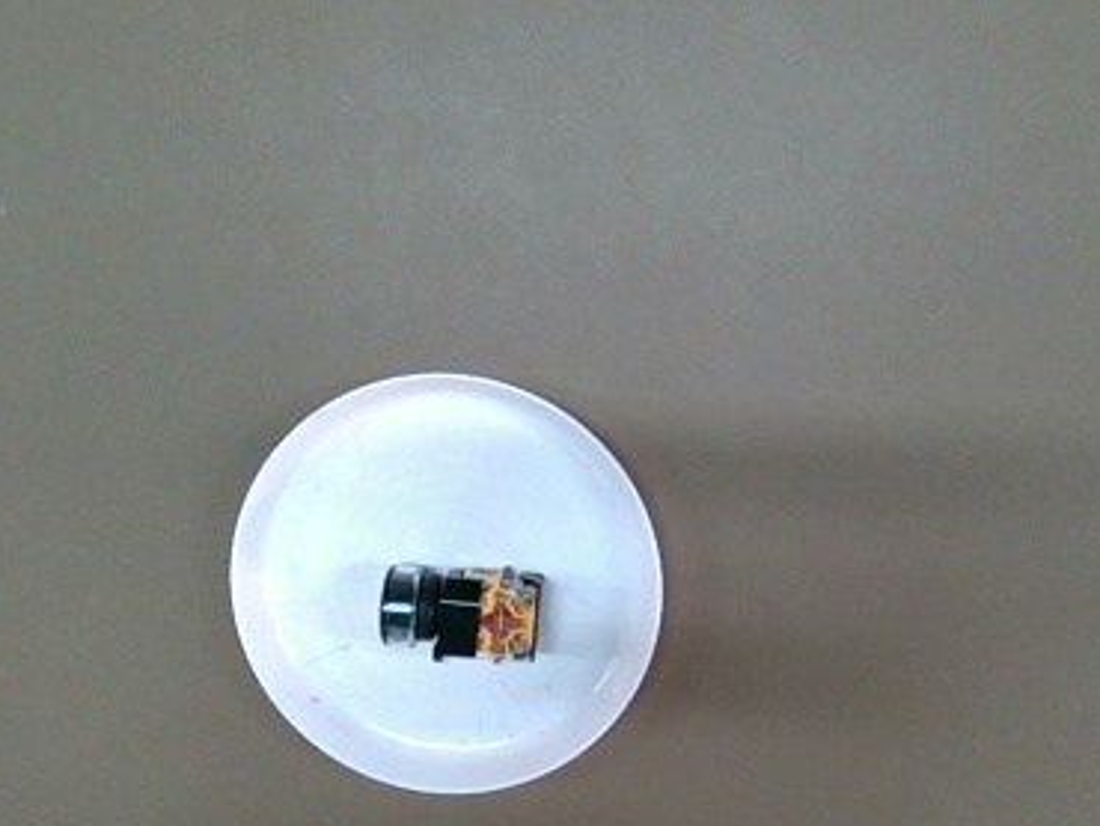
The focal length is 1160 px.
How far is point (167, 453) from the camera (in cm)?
50.3
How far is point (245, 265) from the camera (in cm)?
48.5
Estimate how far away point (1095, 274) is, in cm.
46.9
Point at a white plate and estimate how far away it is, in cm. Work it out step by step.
Position in the image: (444, 473)
Edge pixels: (233, 583), (661, 583)
Apparent size = 661 - 233 = 428 px
Actual size: about 18.5 cm
Depth = focal length * actual size / apparent size = 1160 * 18.5 / 428 = 50.1 cm
